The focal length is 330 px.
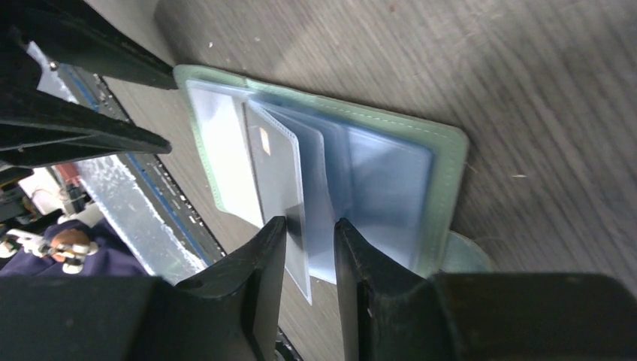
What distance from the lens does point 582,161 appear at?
8.2 centimetres

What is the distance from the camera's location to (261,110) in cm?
14.4

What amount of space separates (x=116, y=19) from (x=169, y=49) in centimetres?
6.2

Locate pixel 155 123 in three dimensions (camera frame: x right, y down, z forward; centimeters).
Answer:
(-13.0, -4.9, 26.3)

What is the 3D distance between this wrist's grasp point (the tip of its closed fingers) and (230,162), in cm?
7.1

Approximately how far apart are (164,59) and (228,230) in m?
0.140

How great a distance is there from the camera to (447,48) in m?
0.089

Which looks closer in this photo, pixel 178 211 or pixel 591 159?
pixel 591 159

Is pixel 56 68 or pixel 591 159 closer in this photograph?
pixel 591 159

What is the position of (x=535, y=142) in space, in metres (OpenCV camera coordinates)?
(0.060, -0.011, 0.087)

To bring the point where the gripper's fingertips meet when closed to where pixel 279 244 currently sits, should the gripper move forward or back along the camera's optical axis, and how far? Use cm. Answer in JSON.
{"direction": "back", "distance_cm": 3.2}

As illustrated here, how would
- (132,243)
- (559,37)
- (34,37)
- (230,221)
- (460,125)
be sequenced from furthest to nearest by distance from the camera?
(132,243)
(230,221)
(34,37)
(460,125)
(559,37)

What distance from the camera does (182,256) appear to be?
0.422 meters

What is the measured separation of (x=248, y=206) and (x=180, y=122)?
0.080 meters

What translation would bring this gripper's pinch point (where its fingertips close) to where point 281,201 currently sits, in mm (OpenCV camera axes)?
(-13, -10, 12)

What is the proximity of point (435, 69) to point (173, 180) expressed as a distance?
10.70 inches

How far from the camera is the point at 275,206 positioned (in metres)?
0.171

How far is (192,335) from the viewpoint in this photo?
0.045 meters

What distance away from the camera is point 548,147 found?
0.086 metres

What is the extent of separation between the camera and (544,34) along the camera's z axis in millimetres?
74

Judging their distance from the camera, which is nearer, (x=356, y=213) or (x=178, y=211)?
(x=356, y=213)

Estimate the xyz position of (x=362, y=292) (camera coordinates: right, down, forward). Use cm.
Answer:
(1.0, 2.2, 6.6)

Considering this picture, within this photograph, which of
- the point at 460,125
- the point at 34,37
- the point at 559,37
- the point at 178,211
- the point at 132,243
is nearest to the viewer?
the point at 559,37

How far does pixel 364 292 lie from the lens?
6.5 centimetres

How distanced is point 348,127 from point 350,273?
5.9 cm

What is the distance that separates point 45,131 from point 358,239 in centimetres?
15.8

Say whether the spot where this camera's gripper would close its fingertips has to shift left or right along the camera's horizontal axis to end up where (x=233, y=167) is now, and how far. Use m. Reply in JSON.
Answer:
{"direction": "left", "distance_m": 0.045}
